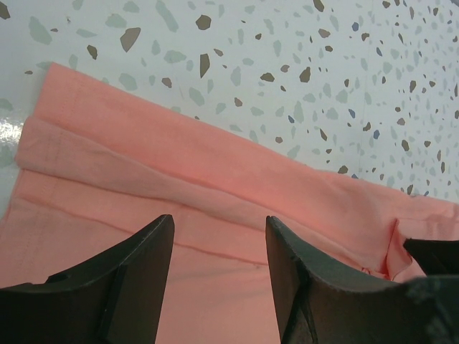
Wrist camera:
What is the current distance between the fingertips and the pink cloth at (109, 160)? Round it.
=> 5 in.
